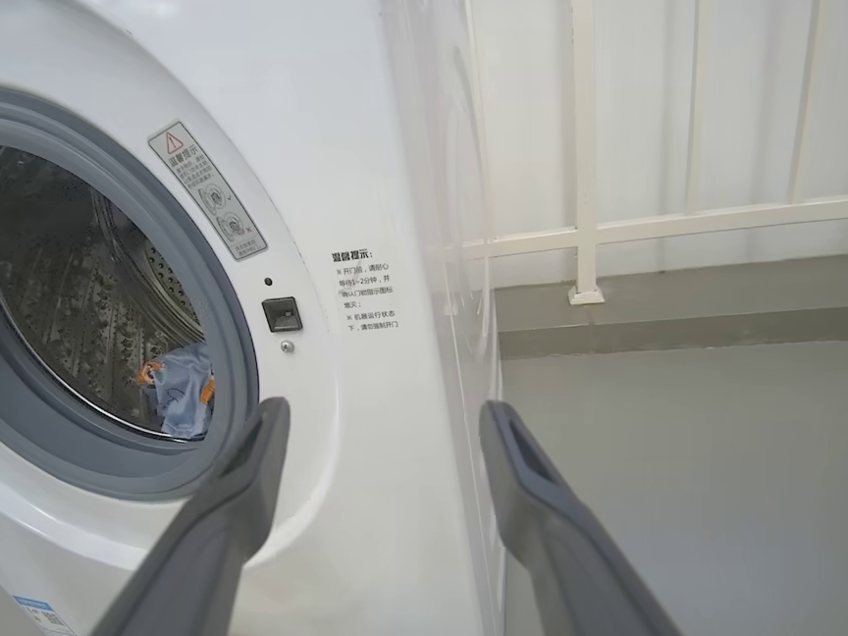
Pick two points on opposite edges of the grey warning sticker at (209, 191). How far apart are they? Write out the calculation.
True size ≈ 8.1 cm
Edge pixels: (163, 129), (255, 253)
Size in the image = √((255 - 163)² + (253 - 129)²) = 154 px
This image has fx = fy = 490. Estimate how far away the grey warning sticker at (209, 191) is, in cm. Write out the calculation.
Distance = focal length × true size / size in the image = 490 × 8.1 / 154 = 25.8 cm
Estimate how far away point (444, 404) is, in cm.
27.9
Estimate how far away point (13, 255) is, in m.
0.477
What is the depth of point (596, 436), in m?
0.804
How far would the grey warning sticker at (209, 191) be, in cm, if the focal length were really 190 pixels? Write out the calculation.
Distance = focal length × true size / size in the image = 190 × 8.1 / 154 = 10.0 cm
